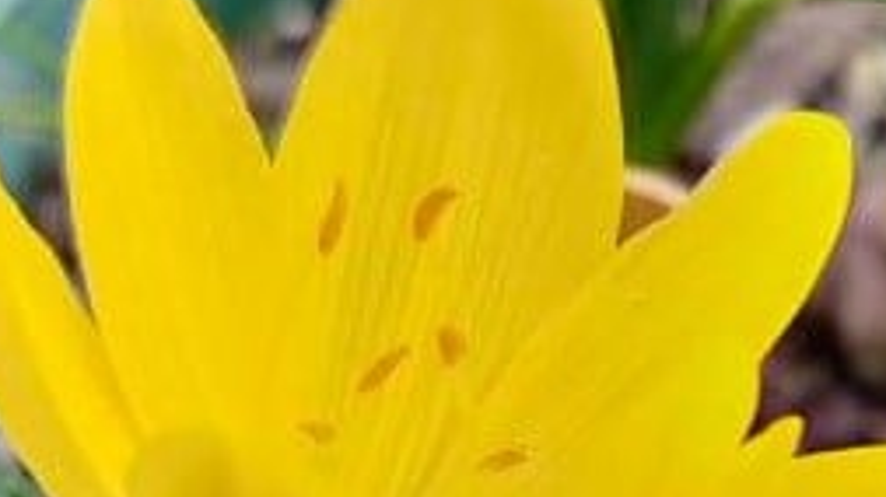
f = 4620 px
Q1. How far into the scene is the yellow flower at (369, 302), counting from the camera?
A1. 9.9 in

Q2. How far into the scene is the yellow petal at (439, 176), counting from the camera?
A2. 9.8 in

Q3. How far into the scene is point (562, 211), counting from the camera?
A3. 9.8 in

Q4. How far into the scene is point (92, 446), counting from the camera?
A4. 9.5 in

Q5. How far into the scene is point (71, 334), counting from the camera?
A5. 9.6 in

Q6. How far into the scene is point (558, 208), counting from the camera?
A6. 9.8 in

